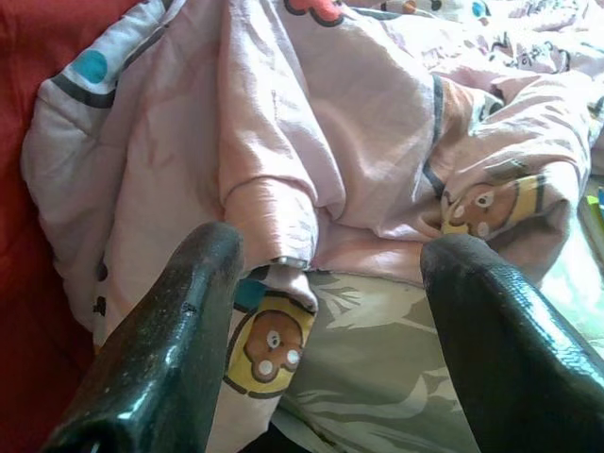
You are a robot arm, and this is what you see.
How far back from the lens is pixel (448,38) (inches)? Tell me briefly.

From where the picture was taken, pixel (448,38) is about 17.2 inches away.

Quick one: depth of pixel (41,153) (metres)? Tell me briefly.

Pixel (41,153) lies at roughly 0.263 metres from the camera.

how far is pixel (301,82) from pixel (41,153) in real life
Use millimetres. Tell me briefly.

Pixel (41,153) and pixel (301,82) sit about 187 millimetres from each other.

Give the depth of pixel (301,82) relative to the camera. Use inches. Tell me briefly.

Looking through the camera, pixel (301,82) is about 9.9 inches away.

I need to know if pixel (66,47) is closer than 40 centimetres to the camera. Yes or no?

yes

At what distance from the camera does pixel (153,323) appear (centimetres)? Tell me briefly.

From the lens, pixel (153,323) is about 6.1 centimetres away.

